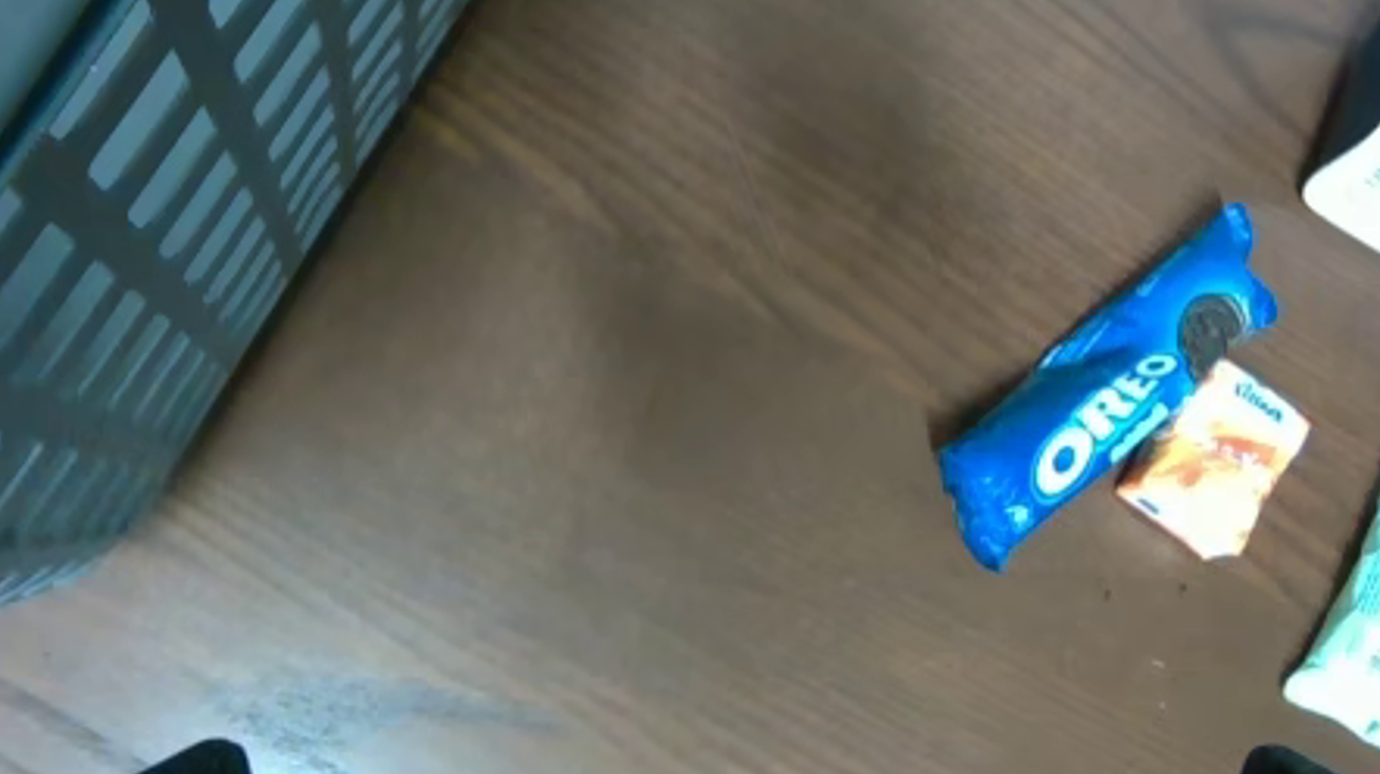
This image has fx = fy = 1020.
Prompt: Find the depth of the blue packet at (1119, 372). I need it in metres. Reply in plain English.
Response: The range from the camera to the blue packet at (1119, 372) is 0.414 metres.

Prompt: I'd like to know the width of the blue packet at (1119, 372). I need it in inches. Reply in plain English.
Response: Side to side, the width of the blue packet at (1119, 372) is about 2.2 inches.

